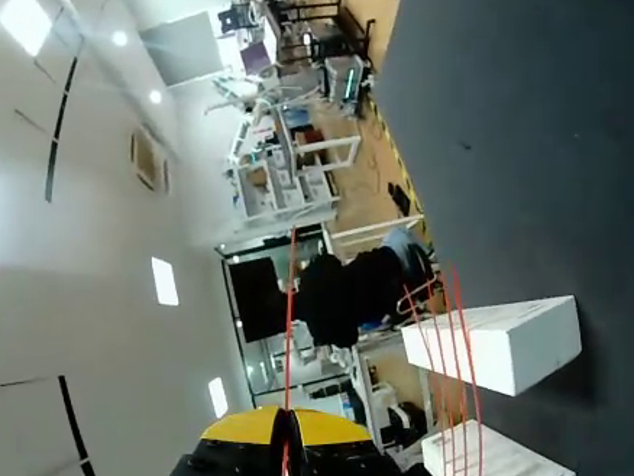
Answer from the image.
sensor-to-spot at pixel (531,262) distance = 0.29 meters.
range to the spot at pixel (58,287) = 1.56 meters.
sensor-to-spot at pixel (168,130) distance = 4.82 meters.
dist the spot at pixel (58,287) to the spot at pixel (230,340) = 4.62 meters.
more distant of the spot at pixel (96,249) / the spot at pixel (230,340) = The spot at pixel (230,340).
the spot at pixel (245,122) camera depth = 2.55 meters.
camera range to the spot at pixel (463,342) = 0.28 meters.
